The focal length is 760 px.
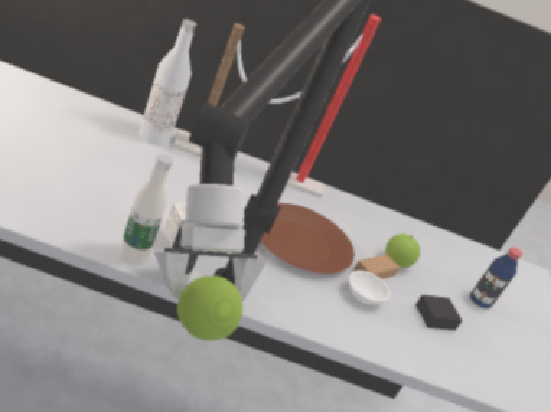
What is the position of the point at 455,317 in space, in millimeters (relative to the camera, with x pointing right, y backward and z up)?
(385, -1642, -241)

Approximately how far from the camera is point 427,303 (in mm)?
1648

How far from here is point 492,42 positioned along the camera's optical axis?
2.090m

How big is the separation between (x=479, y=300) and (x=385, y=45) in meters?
0.759

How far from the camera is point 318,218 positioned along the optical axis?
5.912ft

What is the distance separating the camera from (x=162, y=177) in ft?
4.462

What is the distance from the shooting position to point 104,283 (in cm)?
265.5

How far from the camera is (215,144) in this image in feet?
3.068

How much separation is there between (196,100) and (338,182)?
0.494 meters

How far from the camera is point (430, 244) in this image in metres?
1.926

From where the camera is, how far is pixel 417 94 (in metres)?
2.183

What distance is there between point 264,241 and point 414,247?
1.162 feet

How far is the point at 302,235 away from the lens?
1.739 m

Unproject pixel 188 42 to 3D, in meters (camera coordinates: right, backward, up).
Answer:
(-0.195, -1.717, 0.362)

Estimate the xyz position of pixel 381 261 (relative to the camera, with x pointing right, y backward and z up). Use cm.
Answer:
(23.8, -172.7, -12.6)
